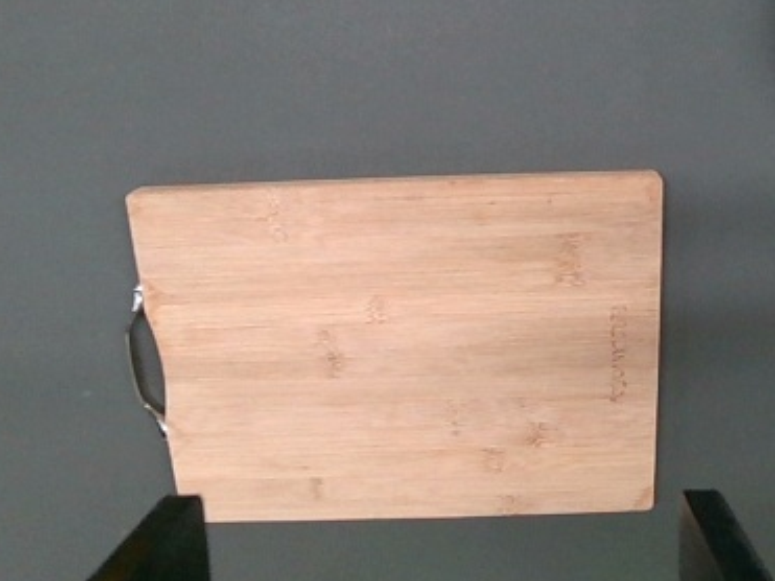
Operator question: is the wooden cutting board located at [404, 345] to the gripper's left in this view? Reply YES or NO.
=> YES
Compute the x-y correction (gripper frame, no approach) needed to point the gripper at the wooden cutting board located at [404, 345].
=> left: 2.0 in / down: 1.5 in
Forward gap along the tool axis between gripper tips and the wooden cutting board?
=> 14.1 in
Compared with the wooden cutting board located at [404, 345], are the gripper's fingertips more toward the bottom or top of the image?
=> bottom
